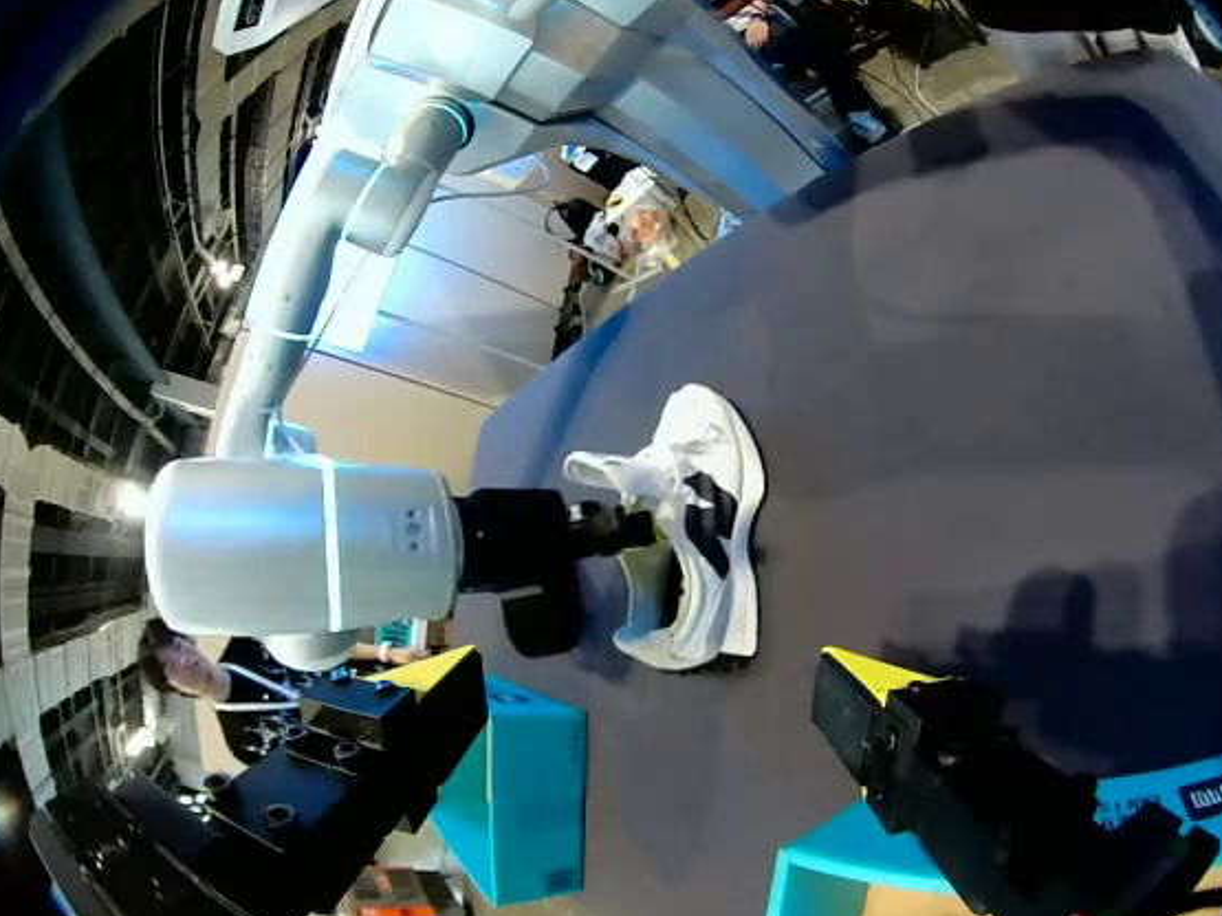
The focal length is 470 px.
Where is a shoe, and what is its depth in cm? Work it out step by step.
Location: (696, 478)
Edge pixels: (654, 439), (719, 656)
Size in pixels = √((719 - 654)² + (656 - 439)²) = 227 px
Physical size ≈ 20.5 cm
Depth = focal length × physical size / size in pixels = 470 × 20.5 / 227 = 42.4 cm
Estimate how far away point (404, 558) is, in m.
0.220
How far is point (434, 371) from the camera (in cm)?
222.5
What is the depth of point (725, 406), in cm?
45.7
